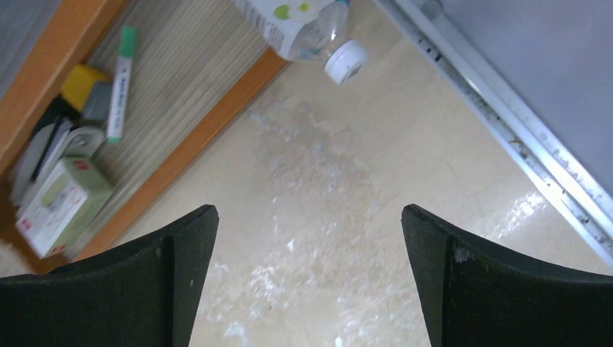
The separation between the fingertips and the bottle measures 13.2 cm.
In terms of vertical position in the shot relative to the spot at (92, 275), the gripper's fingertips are further up.
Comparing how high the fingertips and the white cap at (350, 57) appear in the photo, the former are lower.
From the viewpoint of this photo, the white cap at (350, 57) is 22.0 cm away.
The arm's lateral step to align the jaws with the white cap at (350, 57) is 2.8 cm to the right.
